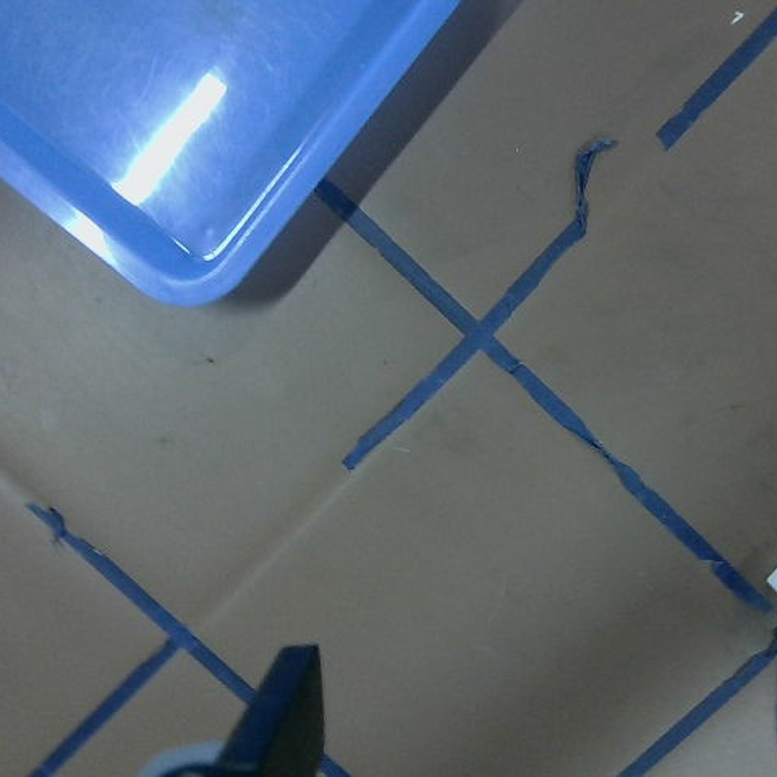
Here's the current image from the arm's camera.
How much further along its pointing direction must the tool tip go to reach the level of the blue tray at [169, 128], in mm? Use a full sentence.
The forward offset of the blue tray at [169, 128] from the gripper's fingertips along the gripper's pointing direction is 241 mm.

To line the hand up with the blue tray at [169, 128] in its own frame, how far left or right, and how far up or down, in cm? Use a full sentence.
The gripper should go 17.8 cm to the left and 17.0 cm up.

